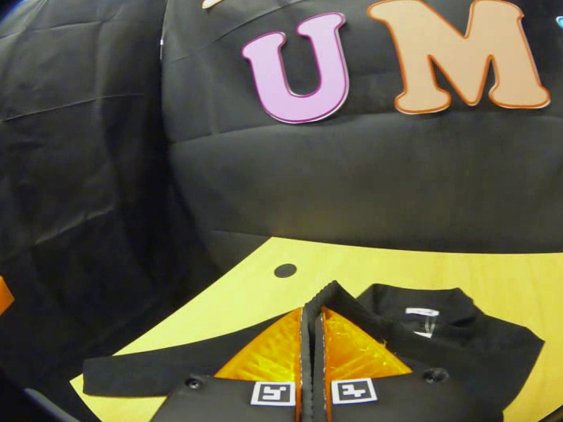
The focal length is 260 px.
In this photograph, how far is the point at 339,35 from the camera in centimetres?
46.5

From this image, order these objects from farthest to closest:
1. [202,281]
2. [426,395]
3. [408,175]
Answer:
[202,281] > [408,175] > [426,395]

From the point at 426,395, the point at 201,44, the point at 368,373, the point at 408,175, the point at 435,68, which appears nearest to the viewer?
the point at 426,395

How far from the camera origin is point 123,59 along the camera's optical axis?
26.65 inches

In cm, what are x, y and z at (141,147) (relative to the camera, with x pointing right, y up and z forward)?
(-51.6, 26.5, 84.1)

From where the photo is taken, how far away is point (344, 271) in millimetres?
554

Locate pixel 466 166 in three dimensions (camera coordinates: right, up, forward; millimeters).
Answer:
(382, 111, 444)

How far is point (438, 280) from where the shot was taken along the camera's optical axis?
435 millimetres

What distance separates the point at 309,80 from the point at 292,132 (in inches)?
6.19

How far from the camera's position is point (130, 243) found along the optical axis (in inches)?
33.40

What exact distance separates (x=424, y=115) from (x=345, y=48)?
0.813 feet

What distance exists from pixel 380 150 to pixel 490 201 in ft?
0.94

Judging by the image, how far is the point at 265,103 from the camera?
65.4 cm

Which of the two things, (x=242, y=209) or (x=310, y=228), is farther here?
(x=242, y=209)

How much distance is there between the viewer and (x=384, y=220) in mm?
604

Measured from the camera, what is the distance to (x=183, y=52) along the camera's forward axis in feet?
2.36

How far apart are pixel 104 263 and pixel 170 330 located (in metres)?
0.51

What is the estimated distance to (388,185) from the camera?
56.3 cm

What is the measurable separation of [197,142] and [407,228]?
71.8cm

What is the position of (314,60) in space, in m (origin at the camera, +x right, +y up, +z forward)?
(0.071, 0.409, 0.532)

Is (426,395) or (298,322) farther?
(298,322)

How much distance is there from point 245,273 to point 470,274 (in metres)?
0.52
